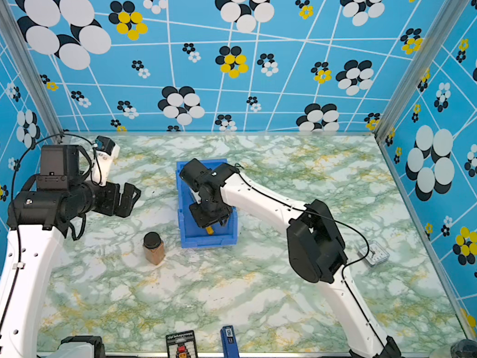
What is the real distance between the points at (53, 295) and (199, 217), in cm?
42.6
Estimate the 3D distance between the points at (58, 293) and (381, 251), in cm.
86.4
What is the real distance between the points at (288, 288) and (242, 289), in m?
0.121
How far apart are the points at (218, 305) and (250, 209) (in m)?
0.318
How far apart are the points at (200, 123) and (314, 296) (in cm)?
68.1
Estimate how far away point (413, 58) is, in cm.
102.2
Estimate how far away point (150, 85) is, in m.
1.088
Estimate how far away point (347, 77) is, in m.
1.088
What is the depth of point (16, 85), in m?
1.000
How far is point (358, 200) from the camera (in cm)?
104.2
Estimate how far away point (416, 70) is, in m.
1.017
